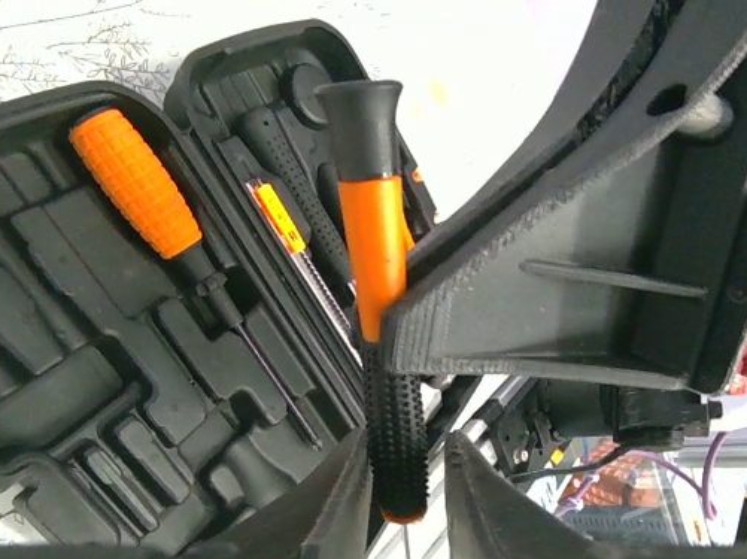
Operator: I want a half-size crop that excludes the part of the tool case at (96,394). Which half do I discard, right or left?
A. right B. left
Robot: B. left
Operator: Would the small screwdriver at (128,172) lead if the slim black-and-orange screwdriver at (361,108) and the small screwdriver at (128,172) got reeled in toward the camera together?
A. yes B. no
Robot: B. no
Operator: If the slim black-and-orange screwdriver at (361,108) were pushed toward the left edge of the photo, would it get horizontally farther from the small screwdriver at (128,172)?
A. yes B. no
Robot: B. no
Operator: The small screwdriver at (128,172) sits toward which compass direction, east or west, if this photo was taken with the camera level and looking north?
A. west B. east
Robot: A. west
